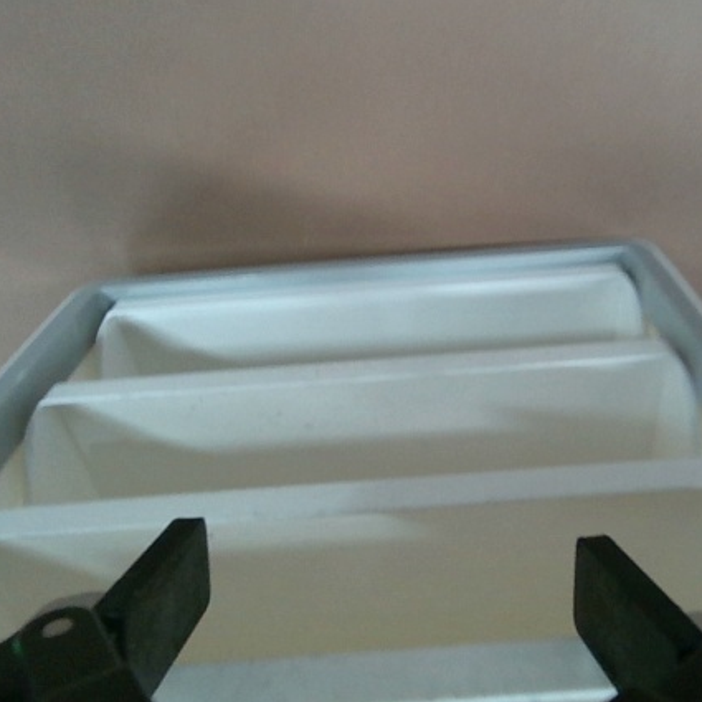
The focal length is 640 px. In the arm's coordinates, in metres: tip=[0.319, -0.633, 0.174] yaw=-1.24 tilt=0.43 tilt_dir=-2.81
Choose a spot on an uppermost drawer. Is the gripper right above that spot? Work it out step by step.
Uppermost drawer: pixel (400, 674)
Going straight down, the gripper lands at: (412, 269)
Gap right in the picture: about 0.002 m
Gap up in the picture: about -0.008 m
Picture right, in the arm's axes = (cos(yaw), sin(yaw)) = (cos(-1.24), sin(-1.24)) = (0.325, -0.946)
Picture up, in the arm's axes = (-sin(yaw), cos(yaw)) = (0.946, 0.325)
Move = gap right * picture right + gap up * picture up = 0.002 * (0.325, -0.946) + (-0.008) * (0.946, 0.325) = (-0.007, -0.004) m
New position = tip + move = (0.319, -0.633) + (-0.007, -0.004) = (0.312, -0.637) m
Length of the move = sqrt((-0.007)^2 + (-0.004)^2) = 0.008 m
Lined up (within 0.02 m)? 0.008 < 0.02, so yes
